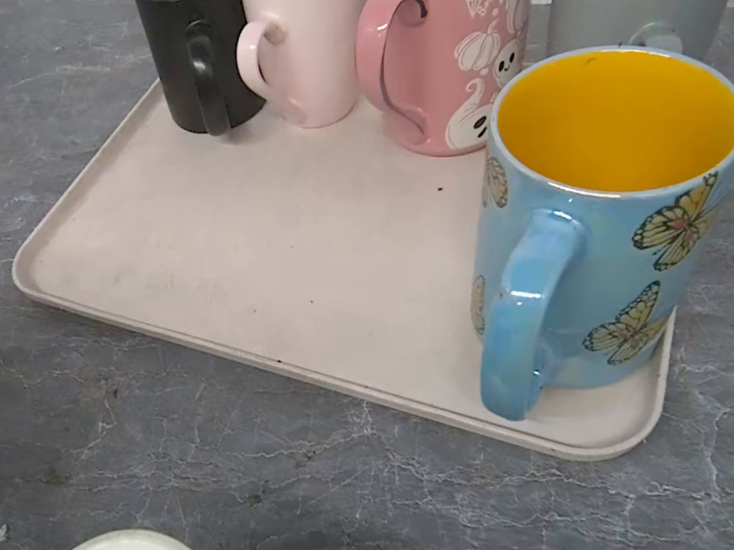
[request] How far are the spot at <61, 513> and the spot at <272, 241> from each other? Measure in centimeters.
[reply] 19.7 cm
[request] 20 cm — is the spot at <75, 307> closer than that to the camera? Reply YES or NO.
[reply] NO
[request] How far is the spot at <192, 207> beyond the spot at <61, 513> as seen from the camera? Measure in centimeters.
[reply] 13.9 cm
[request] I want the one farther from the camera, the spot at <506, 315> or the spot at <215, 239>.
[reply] the spot at <215, 239>
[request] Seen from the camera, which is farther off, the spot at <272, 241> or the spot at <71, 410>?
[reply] the spot at <272, 241>
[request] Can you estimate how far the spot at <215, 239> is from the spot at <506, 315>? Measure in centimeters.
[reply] 22.7 cm
